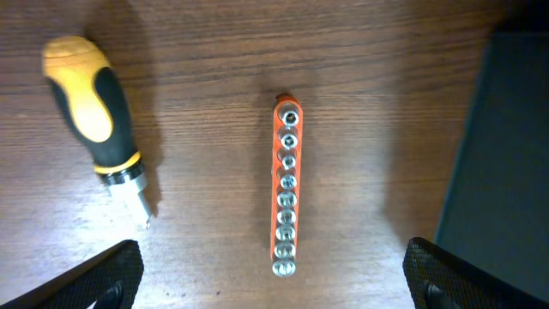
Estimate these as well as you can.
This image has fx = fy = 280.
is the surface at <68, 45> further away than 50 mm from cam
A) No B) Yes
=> B
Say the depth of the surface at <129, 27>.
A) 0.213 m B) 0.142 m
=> B
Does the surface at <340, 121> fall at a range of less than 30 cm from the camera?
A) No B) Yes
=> B
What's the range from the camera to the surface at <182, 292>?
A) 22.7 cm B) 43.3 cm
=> A
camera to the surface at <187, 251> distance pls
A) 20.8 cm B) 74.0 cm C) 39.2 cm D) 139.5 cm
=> A
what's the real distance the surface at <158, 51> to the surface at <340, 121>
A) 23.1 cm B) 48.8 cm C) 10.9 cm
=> C
